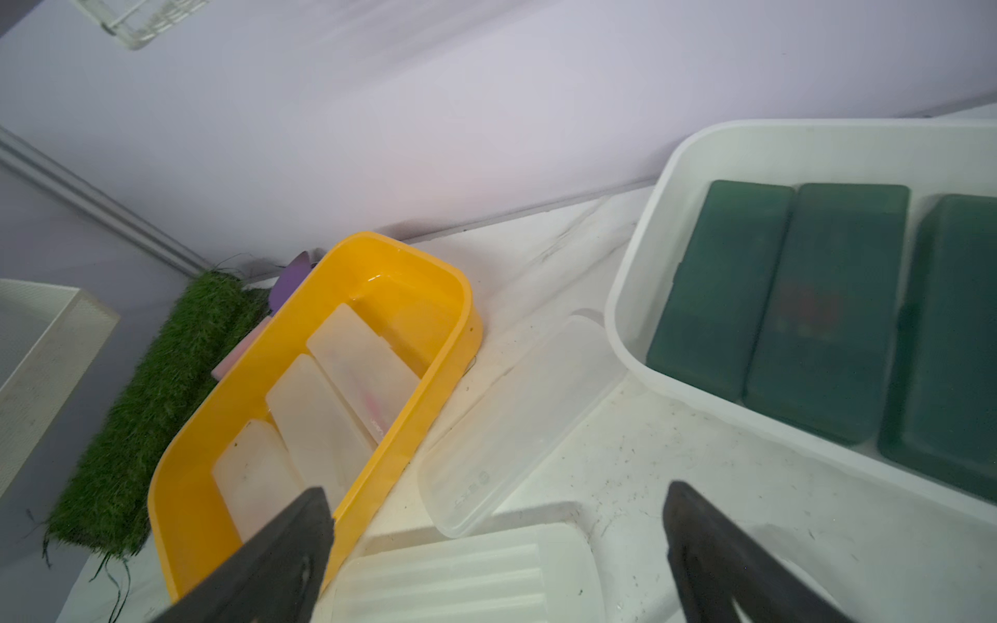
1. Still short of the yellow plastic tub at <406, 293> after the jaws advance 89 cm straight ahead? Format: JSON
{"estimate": false}
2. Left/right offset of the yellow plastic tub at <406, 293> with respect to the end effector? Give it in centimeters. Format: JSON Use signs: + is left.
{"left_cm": 11.7}
